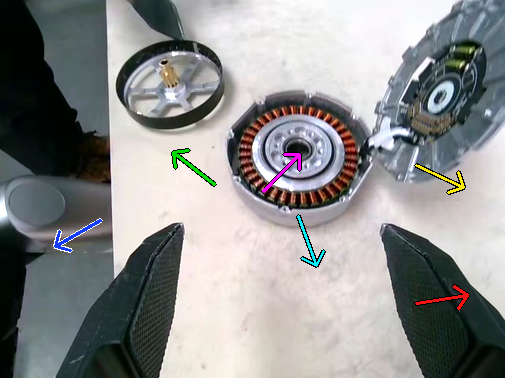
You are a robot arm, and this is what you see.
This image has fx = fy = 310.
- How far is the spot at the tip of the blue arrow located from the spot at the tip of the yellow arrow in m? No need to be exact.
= 0.41
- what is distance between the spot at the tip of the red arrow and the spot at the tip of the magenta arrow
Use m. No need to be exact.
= 0.14
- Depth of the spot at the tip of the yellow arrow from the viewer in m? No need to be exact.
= 0.20
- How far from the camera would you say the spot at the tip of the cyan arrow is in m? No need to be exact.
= 0.18
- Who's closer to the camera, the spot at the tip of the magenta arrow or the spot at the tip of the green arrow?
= spot at the tip of the magenta arrow
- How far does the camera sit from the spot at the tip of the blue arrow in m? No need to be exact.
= 0.37
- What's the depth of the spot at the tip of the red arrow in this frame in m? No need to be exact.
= 0.07
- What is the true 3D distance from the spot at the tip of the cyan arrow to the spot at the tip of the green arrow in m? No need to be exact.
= 0.13
